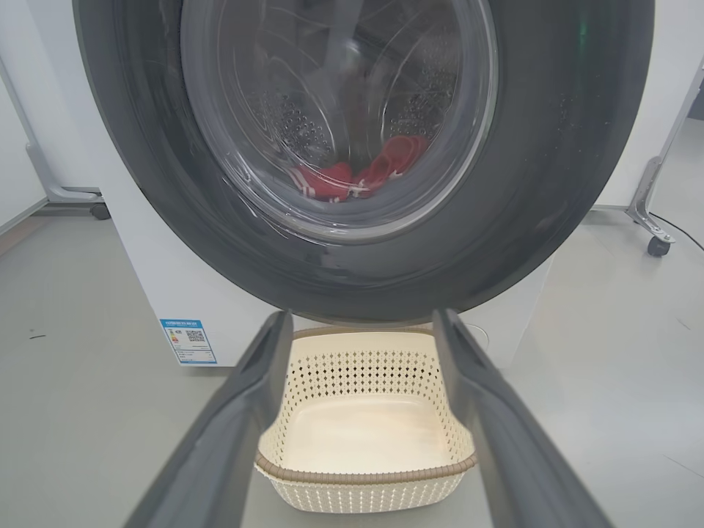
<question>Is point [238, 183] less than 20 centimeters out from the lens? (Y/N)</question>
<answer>N</answer>
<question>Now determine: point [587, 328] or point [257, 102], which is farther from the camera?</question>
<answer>point [587, 328]</answer>
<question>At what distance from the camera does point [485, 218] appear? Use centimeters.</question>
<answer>38.1 centimeters</answer>
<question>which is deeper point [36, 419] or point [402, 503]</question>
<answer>point [36, 419]</answer>
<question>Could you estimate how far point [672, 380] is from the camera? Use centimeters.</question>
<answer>59.3 centimeters</answer>
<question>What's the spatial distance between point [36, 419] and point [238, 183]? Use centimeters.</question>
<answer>46.4 centimeters</answer>
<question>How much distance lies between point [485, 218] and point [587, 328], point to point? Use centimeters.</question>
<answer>48.7 centimeters</answer>
